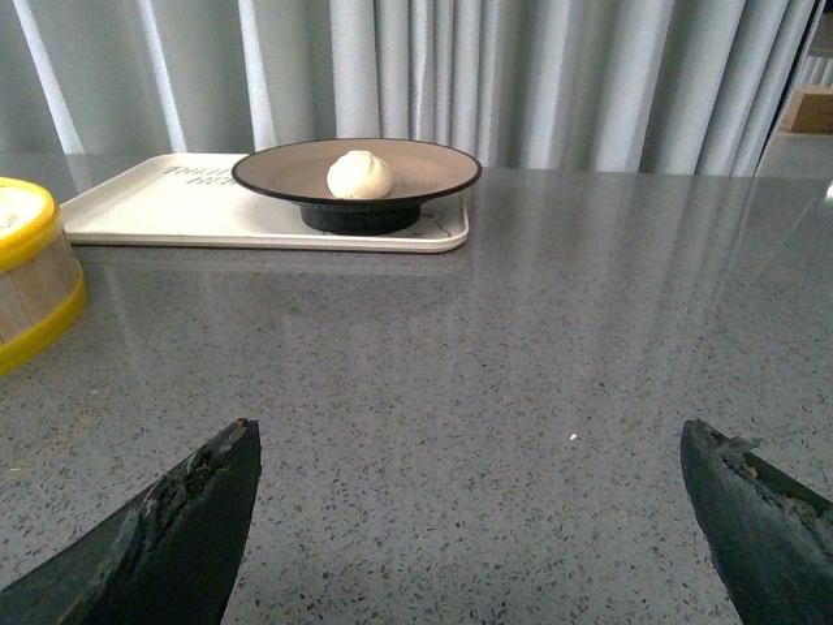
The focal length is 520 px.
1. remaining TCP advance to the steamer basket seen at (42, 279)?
About 196 mm.
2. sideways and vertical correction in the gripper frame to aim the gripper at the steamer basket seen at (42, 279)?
229 mm left and 61 mm down.
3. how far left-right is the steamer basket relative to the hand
229 mm left.
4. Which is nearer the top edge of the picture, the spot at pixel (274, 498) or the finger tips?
The finger tips.
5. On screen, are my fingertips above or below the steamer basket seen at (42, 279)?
Below.
